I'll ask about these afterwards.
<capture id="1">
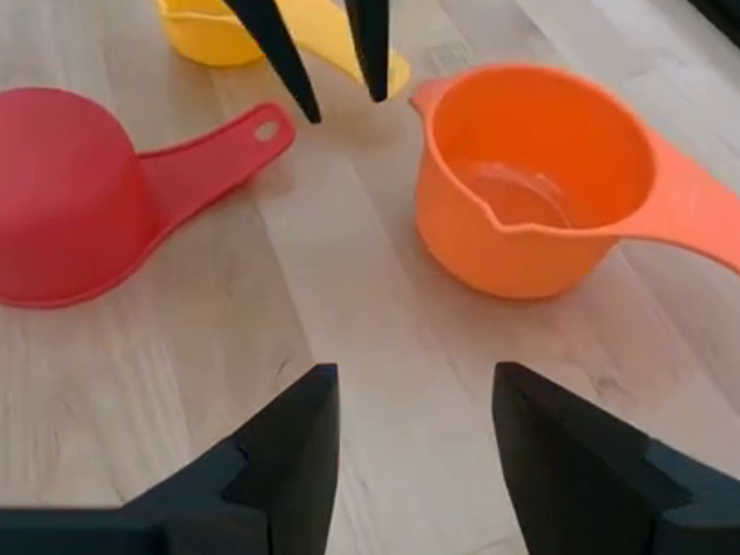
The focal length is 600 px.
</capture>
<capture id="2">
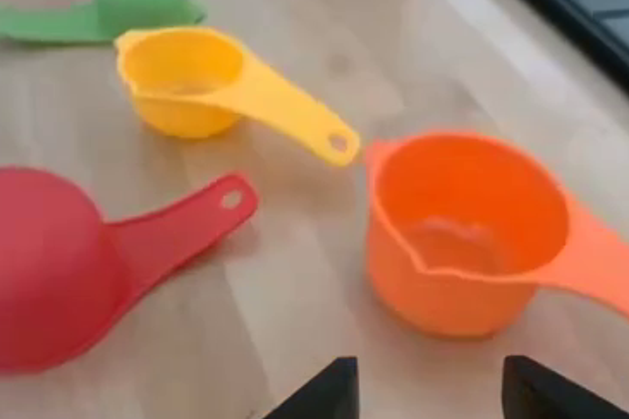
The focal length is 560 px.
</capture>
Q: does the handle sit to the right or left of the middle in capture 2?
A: right
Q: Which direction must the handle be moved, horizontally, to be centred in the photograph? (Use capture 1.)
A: left
